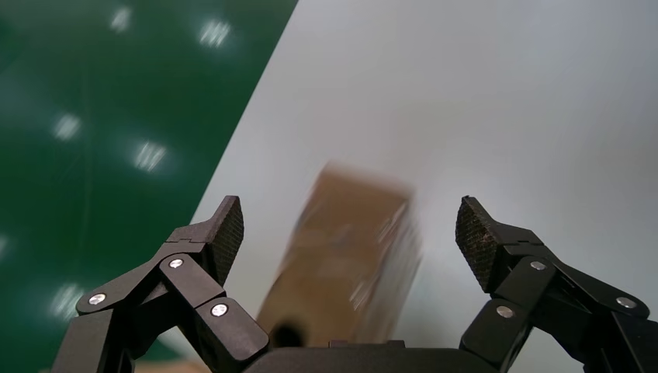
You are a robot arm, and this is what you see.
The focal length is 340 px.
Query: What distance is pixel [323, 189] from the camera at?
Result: 7.3 inches
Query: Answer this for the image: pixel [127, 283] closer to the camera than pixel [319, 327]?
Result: yes
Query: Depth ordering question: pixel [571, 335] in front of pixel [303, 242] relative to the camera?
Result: yes
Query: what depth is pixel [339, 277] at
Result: 6.7 inches
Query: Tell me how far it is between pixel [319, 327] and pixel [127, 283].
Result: 3.7 inches
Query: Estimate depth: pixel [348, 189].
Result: 7.2 inches
